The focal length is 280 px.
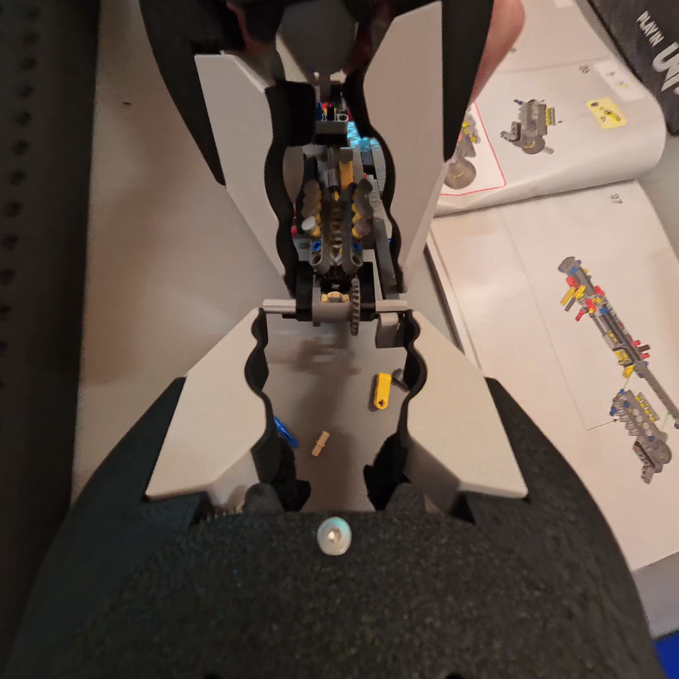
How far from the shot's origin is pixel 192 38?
9.0 centimetres

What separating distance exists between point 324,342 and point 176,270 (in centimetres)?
11.3

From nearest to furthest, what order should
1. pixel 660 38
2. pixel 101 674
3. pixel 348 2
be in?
pixel 101 674, pixel 348 2, pixel 660 38

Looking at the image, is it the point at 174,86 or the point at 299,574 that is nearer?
the point at 299,574

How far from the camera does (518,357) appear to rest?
0.201 meters

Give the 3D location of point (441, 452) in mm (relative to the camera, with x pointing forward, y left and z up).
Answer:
(67, -24, -27)

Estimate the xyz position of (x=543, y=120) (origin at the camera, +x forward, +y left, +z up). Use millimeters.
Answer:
(225, -161, 173)

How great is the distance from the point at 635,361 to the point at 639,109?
0.629ft

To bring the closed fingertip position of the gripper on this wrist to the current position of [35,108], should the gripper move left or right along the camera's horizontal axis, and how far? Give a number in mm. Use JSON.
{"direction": "left", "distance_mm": 198}

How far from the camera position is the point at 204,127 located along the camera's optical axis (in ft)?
0.347

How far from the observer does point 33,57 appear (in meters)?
0.192

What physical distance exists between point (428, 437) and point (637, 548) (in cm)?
23.3

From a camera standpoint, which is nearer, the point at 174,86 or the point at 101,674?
the point at 101,674

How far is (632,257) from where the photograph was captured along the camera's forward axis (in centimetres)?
22.2

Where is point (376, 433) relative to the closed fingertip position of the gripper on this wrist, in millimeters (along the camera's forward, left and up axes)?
(35, -25, -77)

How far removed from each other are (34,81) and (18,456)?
23.8cm

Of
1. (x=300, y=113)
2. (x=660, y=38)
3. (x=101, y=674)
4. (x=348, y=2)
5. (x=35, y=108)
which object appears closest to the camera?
(x=101, y=674)

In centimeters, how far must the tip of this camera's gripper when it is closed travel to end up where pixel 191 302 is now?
10.7

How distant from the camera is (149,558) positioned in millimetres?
47

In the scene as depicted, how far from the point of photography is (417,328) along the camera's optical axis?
116 millimetres

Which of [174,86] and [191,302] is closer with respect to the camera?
[174,86]

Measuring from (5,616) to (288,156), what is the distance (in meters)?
0.265

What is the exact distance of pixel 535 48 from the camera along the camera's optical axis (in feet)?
0.817

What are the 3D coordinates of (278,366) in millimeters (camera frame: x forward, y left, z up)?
(190, 41, -18)

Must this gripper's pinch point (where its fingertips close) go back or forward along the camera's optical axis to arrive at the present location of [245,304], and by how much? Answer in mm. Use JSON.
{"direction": "forward", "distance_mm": 43}

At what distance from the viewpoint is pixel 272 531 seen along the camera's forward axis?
0.050 metres

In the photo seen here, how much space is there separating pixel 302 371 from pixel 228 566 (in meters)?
0.146
